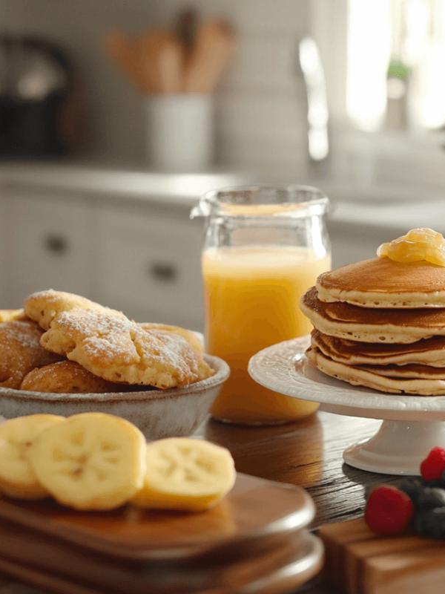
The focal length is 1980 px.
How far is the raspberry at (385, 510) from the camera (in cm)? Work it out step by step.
Opposite edges: (387, 485), (387, 534)
Actual size ≈ 2.6 cm
Apparent size = 534 - 485 = 49 px
Distance = focal length × actual size / apparent size = 1980 × 2.6 / 49 = 105.1 cm
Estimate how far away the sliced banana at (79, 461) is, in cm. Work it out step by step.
Opposite edges: (27, 456), (145, 456)
Actual size ≈ 6.0 cm
Apparent size = 145 - 27 = 118 px
Distance = focal length × actual size / apparent size = 1980 × 6.0 / 118 = 100.7 cm
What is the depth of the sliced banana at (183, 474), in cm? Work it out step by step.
Opposite edges: (144, 476), (236, 476)
Actual size ≈ 4.7 cm
Apparent size = 236 - 144 = 92 px
Distance = focal length × actual size / apparent size = 1980 × 4.7 / 92 = 101.2 cm
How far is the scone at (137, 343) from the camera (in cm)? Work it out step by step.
Opposite edges: (46, 330), (208, 376)
Actual size ≈ 9.7 cm
Apparent size = √((208 - 46)² + (376 - 330)²) = 168 px
Distance = focal length × actual size / apparent size = 1980 × 9.7 / 168 = 114.3 cm
